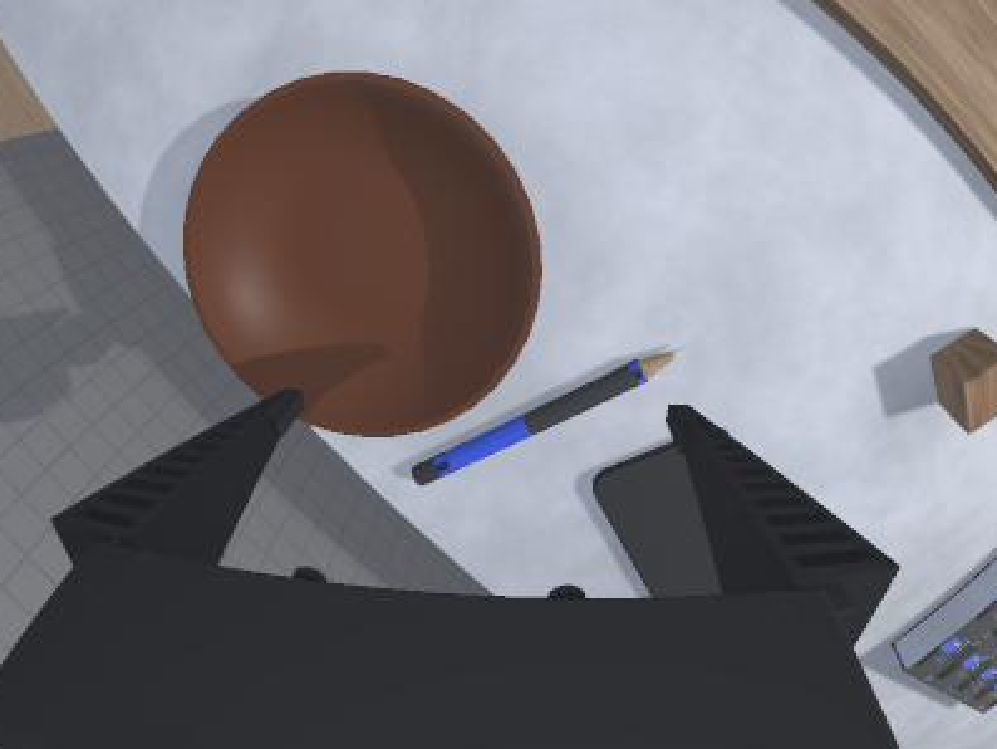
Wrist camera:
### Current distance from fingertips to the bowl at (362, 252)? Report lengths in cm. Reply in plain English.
My estimate: 9.9 cm.

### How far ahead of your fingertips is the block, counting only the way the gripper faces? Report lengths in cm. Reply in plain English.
About 4.6 cm along the axis.

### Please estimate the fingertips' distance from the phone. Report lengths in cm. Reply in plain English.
My estimate: 15.1 cm.

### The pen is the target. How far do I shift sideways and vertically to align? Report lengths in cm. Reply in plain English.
Move 1.8 cm to the right and 4.6 cm down.

